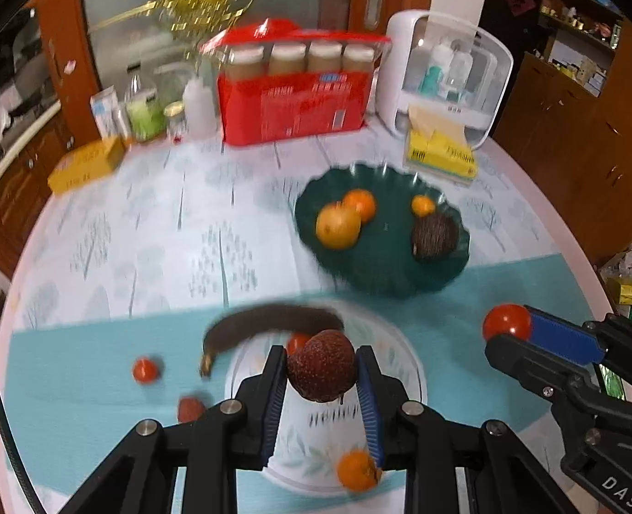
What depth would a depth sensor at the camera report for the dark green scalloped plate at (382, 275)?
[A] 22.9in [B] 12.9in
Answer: [B] 12.9in
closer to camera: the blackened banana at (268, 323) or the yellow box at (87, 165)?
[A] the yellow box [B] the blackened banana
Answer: [B] the blackened banana
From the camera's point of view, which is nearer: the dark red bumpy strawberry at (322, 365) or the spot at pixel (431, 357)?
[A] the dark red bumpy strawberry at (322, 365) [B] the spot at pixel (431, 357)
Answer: [A] the dark red bumpy strawberry at (322, 365)
